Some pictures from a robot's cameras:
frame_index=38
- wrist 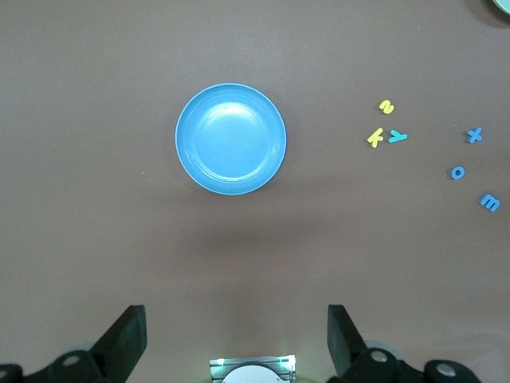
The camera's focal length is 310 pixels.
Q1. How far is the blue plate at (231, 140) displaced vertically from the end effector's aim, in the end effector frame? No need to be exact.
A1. Up: 0.13 m

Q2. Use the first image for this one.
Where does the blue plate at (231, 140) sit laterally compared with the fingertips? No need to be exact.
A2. Left: 0.04 m

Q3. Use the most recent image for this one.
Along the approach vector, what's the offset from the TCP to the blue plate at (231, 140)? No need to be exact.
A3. 0.42 m

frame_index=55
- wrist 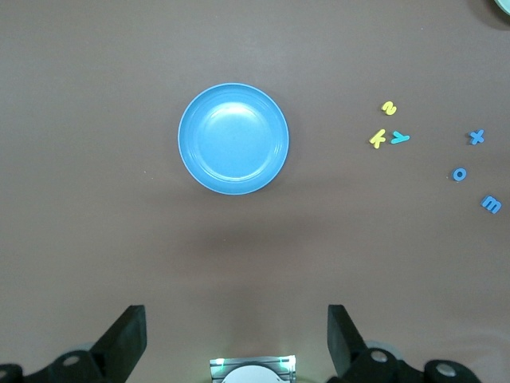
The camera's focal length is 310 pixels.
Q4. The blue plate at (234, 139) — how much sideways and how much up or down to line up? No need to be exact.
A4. Left: 0.03 m / up: 0.13 m

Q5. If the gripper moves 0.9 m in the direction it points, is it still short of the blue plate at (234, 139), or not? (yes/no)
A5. No

